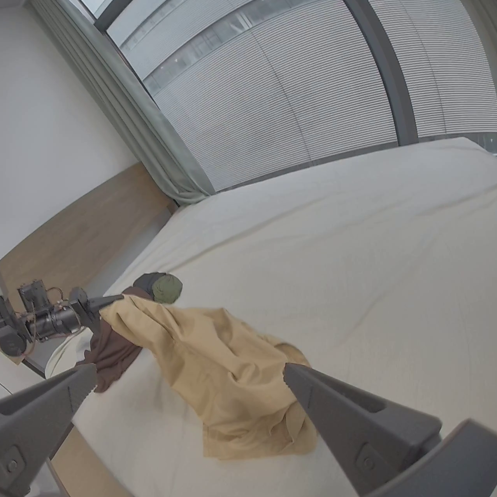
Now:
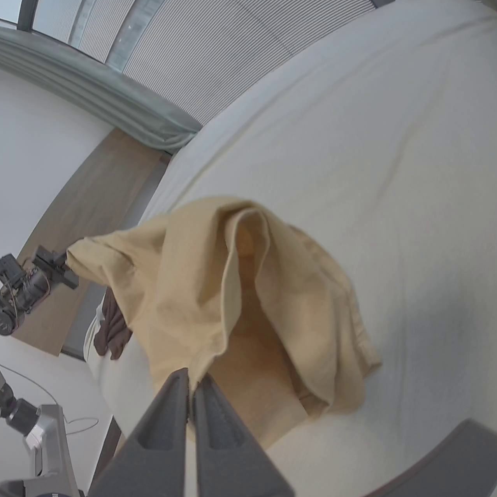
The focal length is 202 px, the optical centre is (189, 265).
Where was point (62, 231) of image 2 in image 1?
[61, 244]
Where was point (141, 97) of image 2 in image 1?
[174, 147]
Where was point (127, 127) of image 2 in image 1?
[150, 167]
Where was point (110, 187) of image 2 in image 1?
[117, 217]
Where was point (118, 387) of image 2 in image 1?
[104, 420]
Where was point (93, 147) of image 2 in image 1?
[114, 173]
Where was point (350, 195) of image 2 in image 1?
[329, 329]
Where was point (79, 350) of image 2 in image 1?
[41, 365]
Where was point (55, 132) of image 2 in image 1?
[84, 143]
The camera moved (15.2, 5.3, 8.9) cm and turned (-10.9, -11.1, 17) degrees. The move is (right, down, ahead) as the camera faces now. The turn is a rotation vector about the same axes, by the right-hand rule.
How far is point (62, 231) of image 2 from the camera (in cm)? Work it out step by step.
Same point in image 1: (61, 244)
Lens distortion: too large to triangulate
Estimated depth ≈ 94.6 cm
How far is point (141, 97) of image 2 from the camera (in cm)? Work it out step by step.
Same point in image 1: (174, 147)
Lens distortion: too large to triangulate
Estimated depth ≈ 99.2 cm
